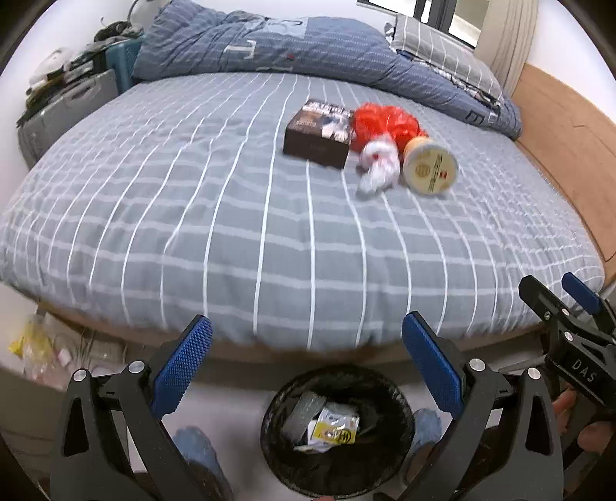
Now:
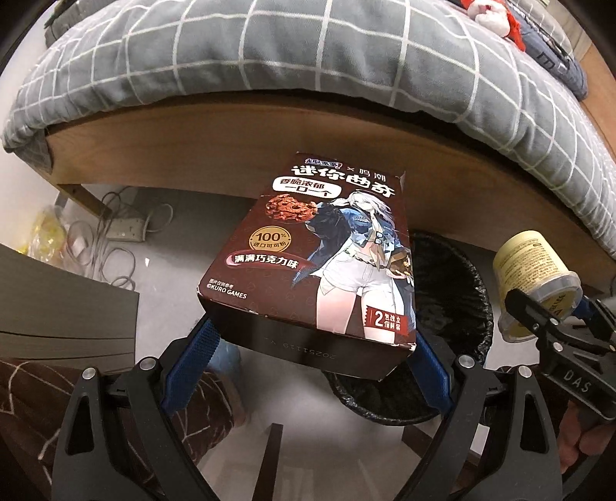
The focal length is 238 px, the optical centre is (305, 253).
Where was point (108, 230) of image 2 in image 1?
[91, 349]
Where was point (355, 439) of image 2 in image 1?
out of view
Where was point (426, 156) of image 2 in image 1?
hidden
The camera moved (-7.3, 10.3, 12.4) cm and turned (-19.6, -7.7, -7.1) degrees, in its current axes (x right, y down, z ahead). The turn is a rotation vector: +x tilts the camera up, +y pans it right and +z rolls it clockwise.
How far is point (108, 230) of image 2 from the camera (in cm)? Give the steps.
Same point in image 1: (91, 349)
Lens distortion: too large to triangulate
Estimated depth ≈ 52.3 cm
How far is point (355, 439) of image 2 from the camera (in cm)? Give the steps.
Same point in image 1: out of view, so can't triangulate
Estimated depth ≈ 44.2 cm
